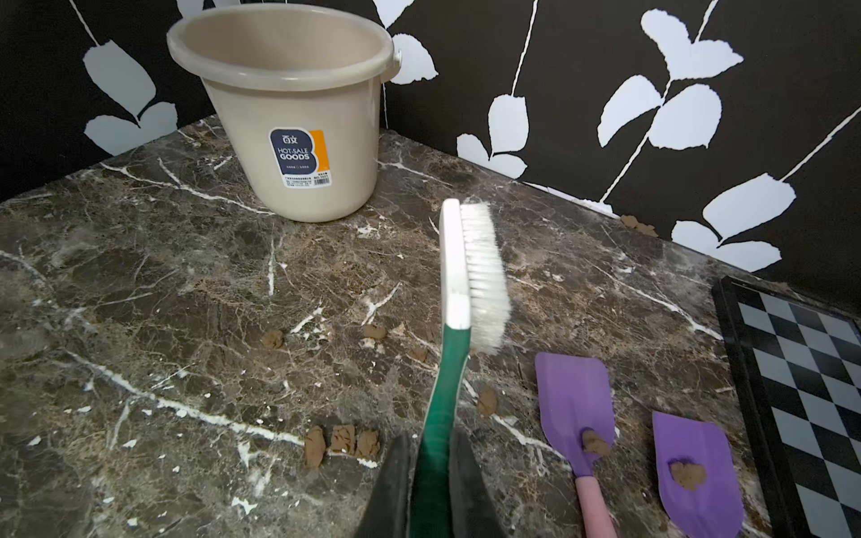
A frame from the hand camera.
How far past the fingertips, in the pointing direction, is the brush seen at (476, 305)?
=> 46 mm
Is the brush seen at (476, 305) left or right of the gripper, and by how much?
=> right: 20 mm
